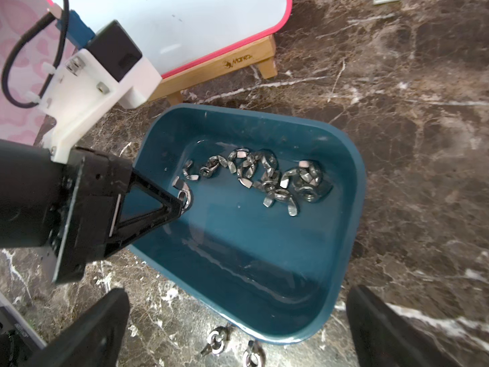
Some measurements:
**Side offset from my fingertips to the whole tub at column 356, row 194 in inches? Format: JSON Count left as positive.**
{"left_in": -3.4}

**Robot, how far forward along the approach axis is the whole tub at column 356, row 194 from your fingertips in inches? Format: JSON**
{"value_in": 3.0}

